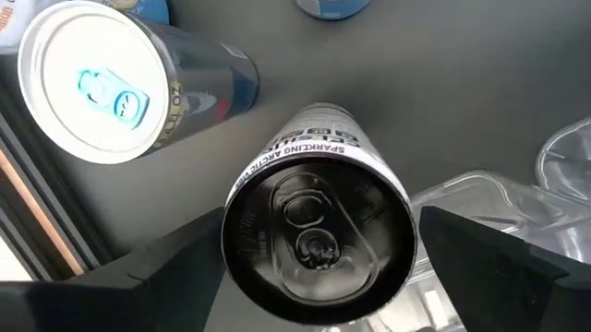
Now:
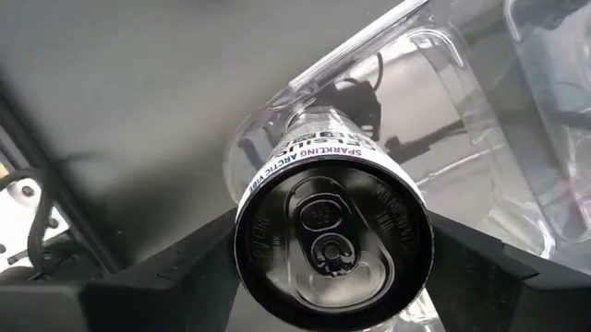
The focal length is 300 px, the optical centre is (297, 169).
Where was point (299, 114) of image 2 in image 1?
hidden
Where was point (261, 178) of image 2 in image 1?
moved
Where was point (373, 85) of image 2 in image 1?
hidden
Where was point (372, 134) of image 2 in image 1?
hidden
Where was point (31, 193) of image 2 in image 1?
hidden
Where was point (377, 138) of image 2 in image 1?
hidden
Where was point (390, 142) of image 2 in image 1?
hidden
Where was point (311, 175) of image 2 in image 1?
moved
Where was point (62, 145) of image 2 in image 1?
[120, 243]
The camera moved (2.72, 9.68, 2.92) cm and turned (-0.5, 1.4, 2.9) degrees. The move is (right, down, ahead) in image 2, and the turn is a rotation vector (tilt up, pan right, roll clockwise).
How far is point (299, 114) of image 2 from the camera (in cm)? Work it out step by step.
Match in image 1: hidden, so can't triangulate
Estimated depth ≈ 22.7 cm
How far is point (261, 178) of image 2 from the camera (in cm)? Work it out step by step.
Match in image 1: it moved, so can't triangulate
Estimated depth ≈ 8.1 cm
